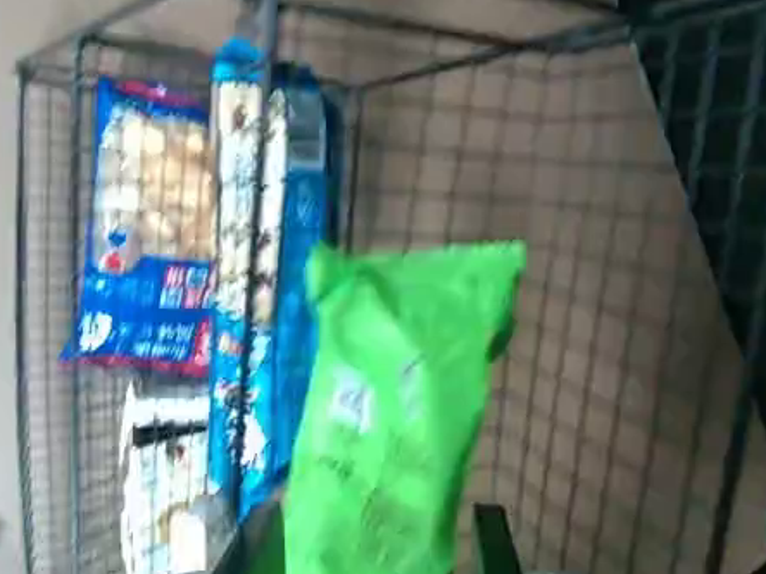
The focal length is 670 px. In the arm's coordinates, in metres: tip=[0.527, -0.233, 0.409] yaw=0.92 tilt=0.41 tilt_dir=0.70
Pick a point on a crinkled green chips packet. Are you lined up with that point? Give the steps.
Crinkled green chips packet: at (418, 321)
Going straight down, the gripper lands at: (320, 441)
Error right in the image ≈ 0.030 m
Error up in the image ≈ 0.037 m
Image right, in the arm's axes = (cos(yaw), sin(yaw)) = (cos(0.92), sin(0.92)) = (0.606, 0.796)
Image up, in the arm's axes = (-sin(yaw), cos(yaw)) = (-0.796, 0.606)
Move = error right × image right + error up × image up = 0.030 × (0.606, 0.796) + 0.037 × (-0.796, 0.606) = (-0.011, 0.046) m
Goal = tip + move = (0.527, -0.233) + (-0.011, 0.046) = (0.516, -0.187) m
Length of the move = √((-0.011)² + 0.046²) = 0.047 m
Lined up (within 0.02 m)? 0.047 ≥ 0.02, so no
